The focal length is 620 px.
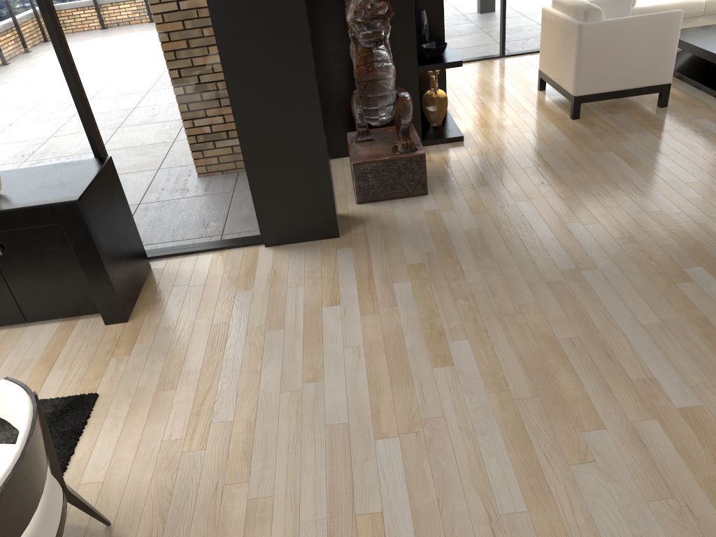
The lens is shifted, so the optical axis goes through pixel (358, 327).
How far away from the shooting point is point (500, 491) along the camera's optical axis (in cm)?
222

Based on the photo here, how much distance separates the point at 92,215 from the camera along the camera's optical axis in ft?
10.4

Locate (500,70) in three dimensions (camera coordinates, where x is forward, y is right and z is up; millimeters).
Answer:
(6772, 1569, 2816)

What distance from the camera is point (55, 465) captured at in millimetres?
2052

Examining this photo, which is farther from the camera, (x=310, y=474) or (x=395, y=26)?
(x=395, y=26)

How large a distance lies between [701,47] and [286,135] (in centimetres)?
401

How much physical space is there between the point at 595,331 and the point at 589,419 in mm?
599

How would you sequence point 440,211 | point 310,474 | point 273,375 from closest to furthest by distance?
point 310,474, point 273,375, point 440,211

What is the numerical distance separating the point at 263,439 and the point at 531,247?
1976mm

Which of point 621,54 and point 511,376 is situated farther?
point 621,54

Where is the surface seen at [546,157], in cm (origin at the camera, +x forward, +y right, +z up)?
(466, 142, 128)

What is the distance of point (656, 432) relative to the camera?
7.74 feet

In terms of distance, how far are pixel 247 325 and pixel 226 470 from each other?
1.01m

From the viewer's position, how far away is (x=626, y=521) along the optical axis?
2.06 metres

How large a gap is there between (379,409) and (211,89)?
2.13 meters

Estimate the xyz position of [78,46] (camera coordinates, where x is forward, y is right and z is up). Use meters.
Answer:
(3.35, -1.51, 1.52)

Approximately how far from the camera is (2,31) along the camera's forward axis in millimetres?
3281

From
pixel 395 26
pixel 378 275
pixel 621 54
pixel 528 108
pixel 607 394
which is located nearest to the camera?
pixel 607 394

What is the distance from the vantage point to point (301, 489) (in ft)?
7.67

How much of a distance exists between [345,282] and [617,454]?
1766 mm

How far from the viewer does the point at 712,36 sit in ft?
18.3

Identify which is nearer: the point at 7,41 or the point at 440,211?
the point at 7,41

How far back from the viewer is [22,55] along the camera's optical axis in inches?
132
